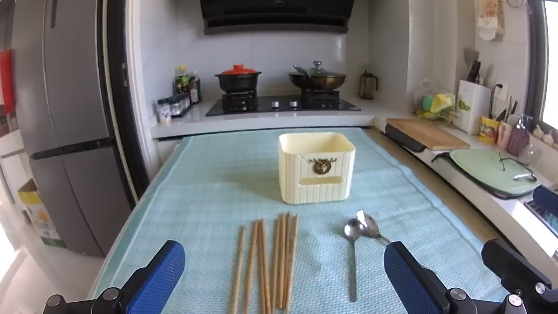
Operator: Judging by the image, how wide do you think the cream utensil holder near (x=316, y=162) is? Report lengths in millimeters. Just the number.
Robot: 160
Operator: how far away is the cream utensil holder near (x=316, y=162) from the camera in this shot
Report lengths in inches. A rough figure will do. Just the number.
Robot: 19
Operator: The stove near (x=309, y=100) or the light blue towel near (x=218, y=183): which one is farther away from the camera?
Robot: stove
